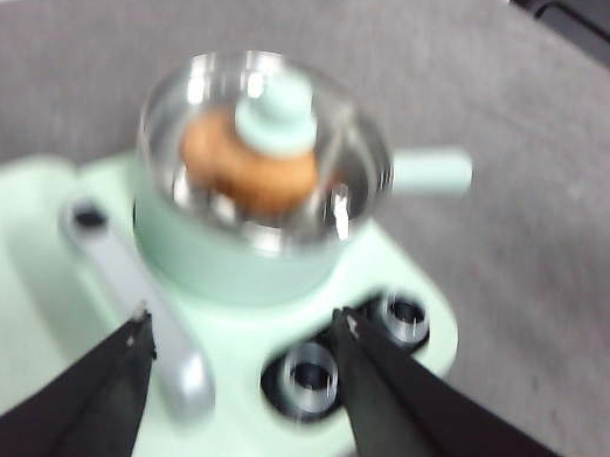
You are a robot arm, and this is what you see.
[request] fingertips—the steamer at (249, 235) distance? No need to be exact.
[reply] 15 cm.
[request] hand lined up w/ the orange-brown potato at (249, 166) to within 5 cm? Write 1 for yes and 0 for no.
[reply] 1
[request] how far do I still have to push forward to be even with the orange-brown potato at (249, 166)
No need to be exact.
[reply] 21 cm.
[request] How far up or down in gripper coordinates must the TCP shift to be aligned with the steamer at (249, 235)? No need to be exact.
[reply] Down by 4 cm.
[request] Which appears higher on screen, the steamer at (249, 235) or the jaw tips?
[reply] The steamer at (249, 235).
